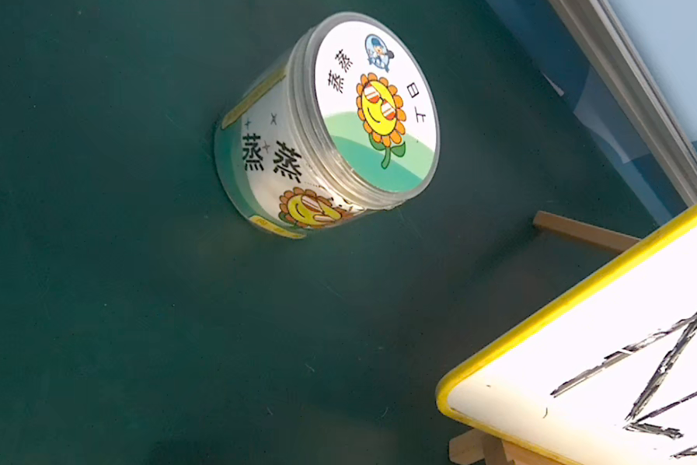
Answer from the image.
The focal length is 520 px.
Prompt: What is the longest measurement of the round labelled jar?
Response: approx. 11.1 centimeters

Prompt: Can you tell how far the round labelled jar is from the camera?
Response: approx. 21.5 centimeters

